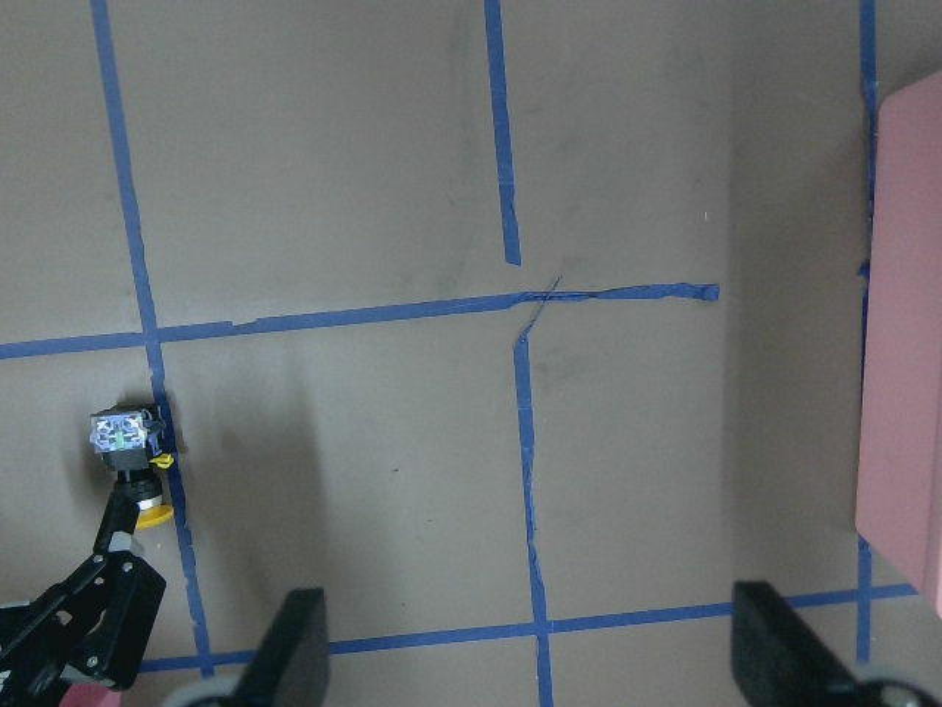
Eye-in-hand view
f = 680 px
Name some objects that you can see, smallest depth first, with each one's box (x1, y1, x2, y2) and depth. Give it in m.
- pink box: [857, 72, 942, 613], 0.423 m
- blue tape: [484, 0, 523, 267], 0.427 m
- blue tape: [860, 0, 879, 231], 0.428 m
- blue tape: [0, 333, 144, 359], 0.450 m
- blue tape: [157, 283, 720, 343], 0.452 m
- blue tape: [857, 536, 873, 664], 0.492 m

